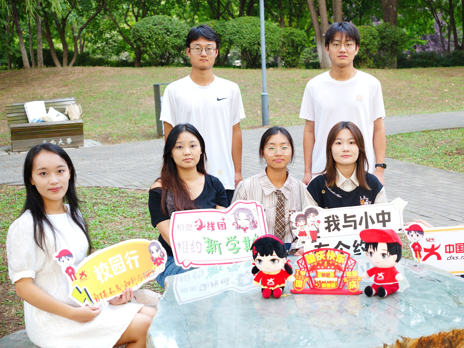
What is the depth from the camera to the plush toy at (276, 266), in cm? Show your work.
Edges: (271, 234), (275, 297)
Real size across the line of sight: about 25.2 cm
Size in the image = sqrt((275 - 271)^2 + (297 - 234)^2) = 63 px
Focal length: about 690 px
Depth = focal length * real size / size in the image = 690 * 25.2 / 63 = 276.0 cm
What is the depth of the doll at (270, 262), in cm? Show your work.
Edges: (261, 236), (278, 297)
Real size across the line of sight: about 25.5 cm
Size in the image = sqrt((278 - 261)^2 + (297 - 236)^2) = 63 px
Depth = focal length * real size / size in the image = 690 * 25.5 / 63 = 279.3 cm
